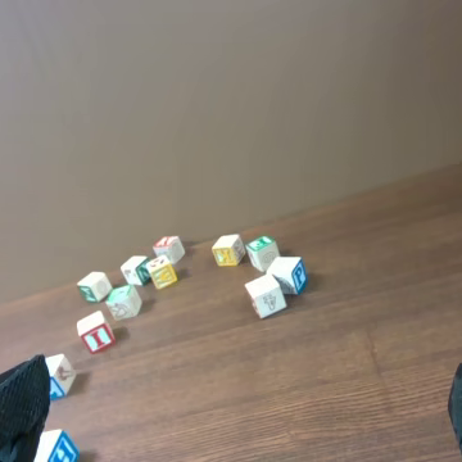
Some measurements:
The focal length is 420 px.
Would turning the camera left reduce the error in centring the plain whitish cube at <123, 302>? yes
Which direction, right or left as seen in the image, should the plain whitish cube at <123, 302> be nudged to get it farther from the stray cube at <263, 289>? left
